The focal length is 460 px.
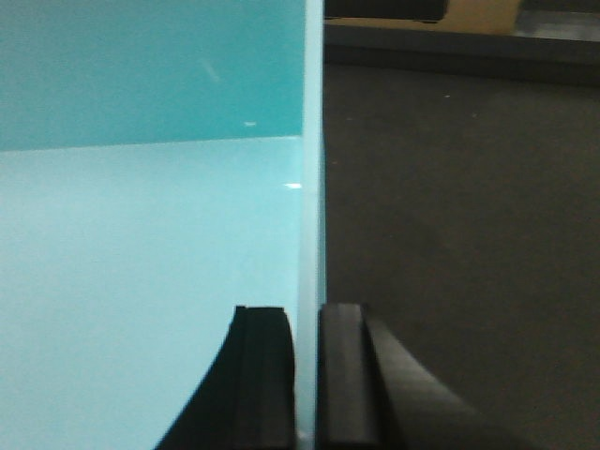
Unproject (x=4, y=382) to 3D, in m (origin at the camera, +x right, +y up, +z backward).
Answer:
(-0.129, -0.076, -0.204)

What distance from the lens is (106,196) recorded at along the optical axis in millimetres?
225

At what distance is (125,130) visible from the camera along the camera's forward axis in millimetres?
234

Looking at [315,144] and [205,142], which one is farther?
[205,142]

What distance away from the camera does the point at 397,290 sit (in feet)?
1.853

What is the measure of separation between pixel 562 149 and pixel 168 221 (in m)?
0.679

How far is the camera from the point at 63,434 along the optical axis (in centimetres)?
19.8

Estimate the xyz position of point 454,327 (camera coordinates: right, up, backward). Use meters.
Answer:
(0.170, -0.131, -0.518)

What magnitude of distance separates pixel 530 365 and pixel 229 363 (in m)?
0.475

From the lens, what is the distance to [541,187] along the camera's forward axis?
657mm

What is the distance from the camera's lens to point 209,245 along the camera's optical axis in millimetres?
215

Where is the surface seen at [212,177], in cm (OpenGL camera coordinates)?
(-4.3, 1.6, -22.7)

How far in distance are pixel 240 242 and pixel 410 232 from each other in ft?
1.477

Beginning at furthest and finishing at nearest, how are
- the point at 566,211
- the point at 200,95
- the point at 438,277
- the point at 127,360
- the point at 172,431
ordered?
the point at 566,211, the point at 438,277, the point at 200,95, the point at 127,360, the point at 172,431

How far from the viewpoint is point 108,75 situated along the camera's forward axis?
23.1 centimetres

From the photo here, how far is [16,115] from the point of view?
9.08 inches

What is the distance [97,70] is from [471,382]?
0.434m

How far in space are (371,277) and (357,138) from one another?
30.1 centimetres

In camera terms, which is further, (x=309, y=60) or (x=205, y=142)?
(x=205, y=142)

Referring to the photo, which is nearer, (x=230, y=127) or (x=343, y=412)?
(x=343, y=412)

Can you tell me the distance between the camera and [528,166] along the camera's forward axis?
0.693 meters

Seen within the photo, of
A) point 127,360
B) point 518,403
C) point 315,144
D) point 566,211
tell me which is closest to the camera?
point 315,144

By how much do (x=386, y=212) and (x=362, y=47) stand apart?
0.334 m
